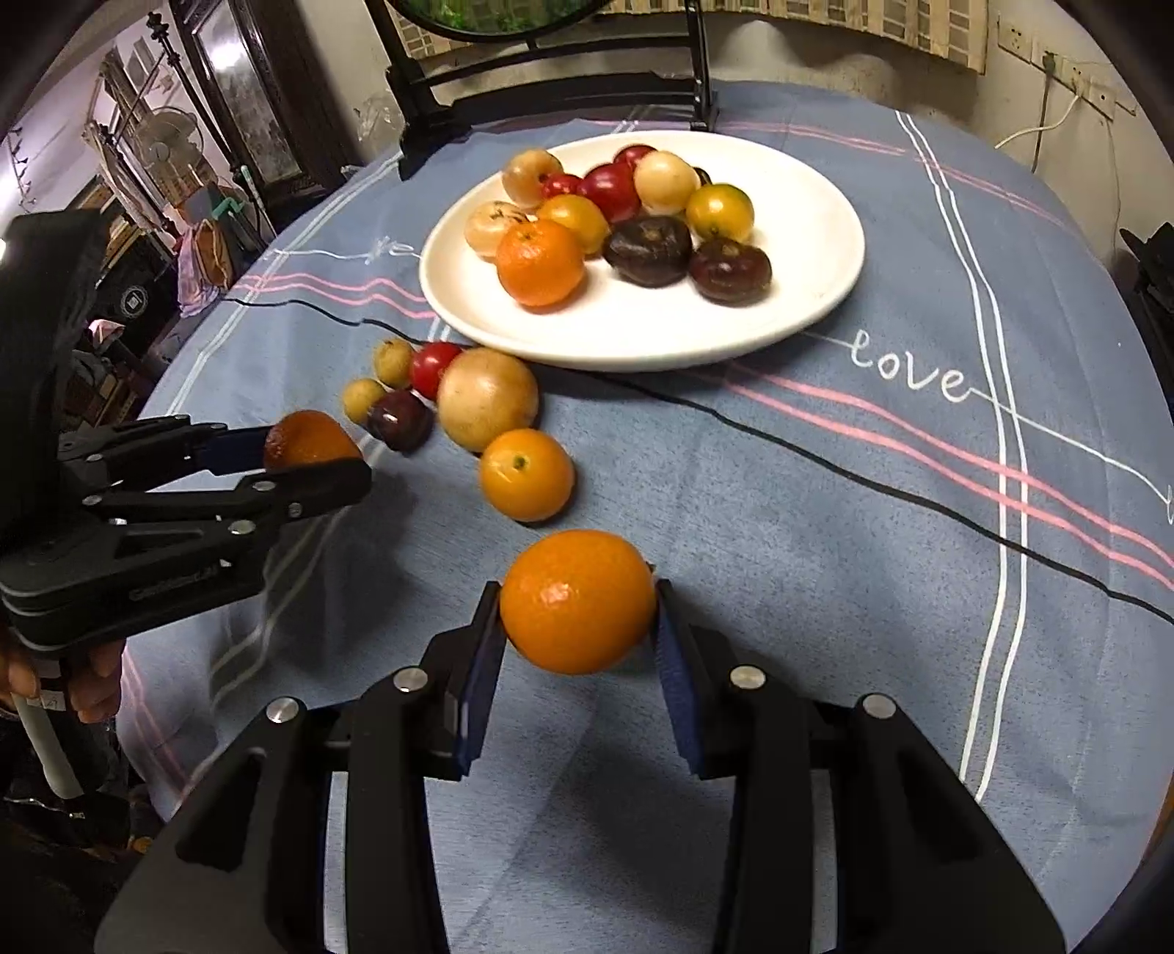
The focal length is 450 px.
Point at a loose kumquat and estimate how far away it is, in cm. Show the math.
Position in the image: (527, 475)
Opposite edges: (492, 441), (562, 511)
Apparent size = √((562 − 492)² + (511 − 441)²) = 99 px
Real size ≈ 3.6 cm
Depth = focal length × real size ÷ apparent size = 450 × 3.6 ÷ 99 = 16.4 cm
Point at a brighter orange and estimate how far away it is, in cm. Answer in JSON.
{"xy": [579, 601], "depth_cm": 9.8}
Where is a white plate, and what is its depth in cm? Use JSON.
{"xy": [821, 309], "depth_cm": 15.8}
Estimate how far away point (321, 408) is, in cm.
24.1
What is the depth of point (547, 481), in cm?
16.0
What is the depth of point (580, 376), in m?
0.208
